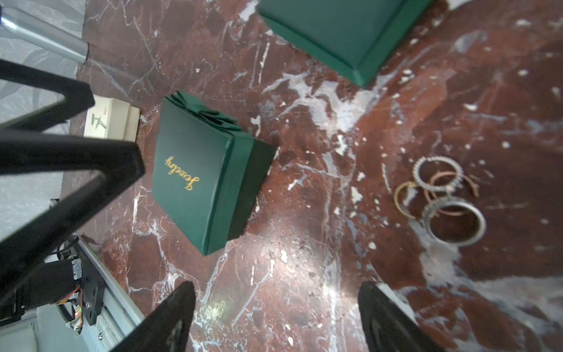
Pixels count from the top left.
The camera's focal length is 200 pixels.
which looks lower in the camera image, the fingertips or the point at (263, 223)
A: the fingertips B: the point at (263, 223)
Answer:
A
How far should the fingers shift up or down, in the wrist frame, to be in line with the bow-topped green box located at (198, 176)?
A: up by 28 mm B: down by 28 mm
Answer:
A
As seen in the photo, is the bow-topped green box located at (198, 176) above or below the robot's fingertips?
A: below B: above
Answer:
B
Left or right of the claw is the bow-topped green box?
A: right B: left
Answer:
B
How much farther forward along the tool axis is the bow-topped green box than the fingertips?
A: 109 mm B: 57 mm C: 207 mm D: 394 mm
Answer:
B
